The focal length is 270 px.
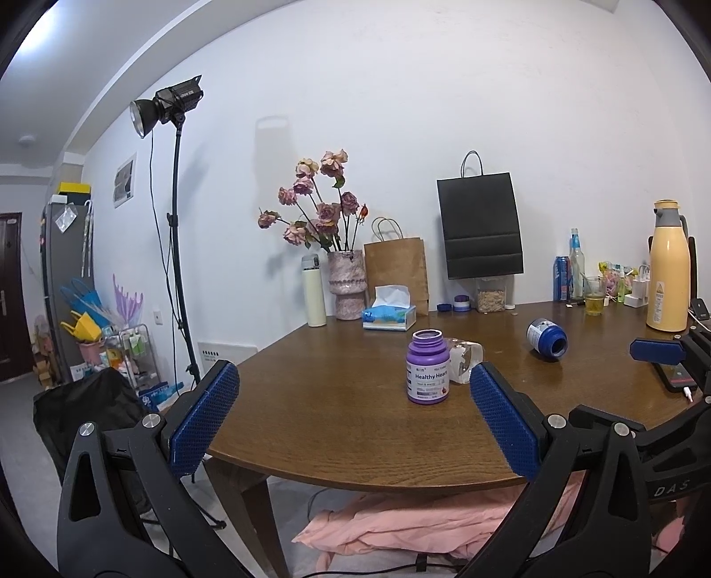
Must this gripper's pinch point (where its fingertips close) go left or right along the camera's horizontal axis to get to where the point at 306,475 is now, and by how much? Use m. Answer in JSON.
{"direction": "left", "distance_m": 0.049}

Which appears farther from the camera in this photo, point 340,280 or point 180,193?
point 180,193

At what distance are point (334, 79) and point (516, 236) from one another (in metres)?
0.97

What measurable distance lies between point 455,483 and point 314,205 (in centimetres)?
99.3

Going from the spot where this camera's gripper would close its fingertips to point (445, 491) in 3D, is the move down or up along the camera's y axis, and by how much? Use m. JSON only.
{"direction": "down", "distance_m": 0.163}

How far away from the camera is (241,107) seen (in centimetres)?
108.1

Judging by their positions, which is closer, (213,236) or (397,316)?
(397,316)

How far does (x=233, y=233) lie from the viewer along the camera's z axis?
115.2 centimetres

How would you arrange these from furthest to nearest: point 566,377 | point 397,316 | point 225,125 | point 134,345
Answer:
point 134,345
point 225,125
point 397,316
point 566,377

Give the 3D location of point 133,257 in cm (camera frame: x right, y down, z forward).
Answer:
(-148.9, -17.1, 140.8)

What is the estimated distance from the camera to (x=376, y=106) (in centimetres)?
92.3

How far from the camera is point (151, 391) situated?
123.5 centimetres

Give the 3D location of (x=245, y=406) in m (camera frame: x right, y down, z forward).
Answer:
(-0.174, 0.197, 0.383)

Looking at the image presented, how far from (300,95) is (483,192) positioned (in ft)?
2.90

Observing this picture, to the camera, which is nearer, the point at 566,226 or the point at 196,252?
the point at 566,226

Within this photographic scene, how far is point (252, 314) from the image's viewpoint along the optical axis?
3.846ft

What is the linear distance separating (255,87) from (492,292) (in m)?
1.40

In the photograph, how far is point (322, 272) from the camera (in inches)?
41.15

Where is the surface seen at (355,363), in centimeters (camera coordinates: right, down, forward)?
(0.4, 16.5, 54.7)

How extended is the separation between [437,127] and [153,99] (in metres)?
1.14

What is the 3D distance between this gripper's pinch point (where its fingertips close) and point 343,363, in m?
0.44

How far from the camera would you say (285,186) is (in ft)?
3.48

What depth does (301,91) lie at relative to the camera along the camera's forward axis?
99.5cm

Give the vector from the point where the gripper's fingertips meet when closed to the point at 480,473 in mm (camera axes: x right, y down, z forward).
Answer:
(124, 151, 68)

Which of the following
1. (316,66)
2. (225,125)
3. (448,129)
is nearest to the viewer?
(448,129)

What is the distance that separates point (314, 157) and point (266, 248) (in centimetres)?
42.9

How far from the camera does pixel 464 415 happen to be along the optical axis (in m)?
0.31
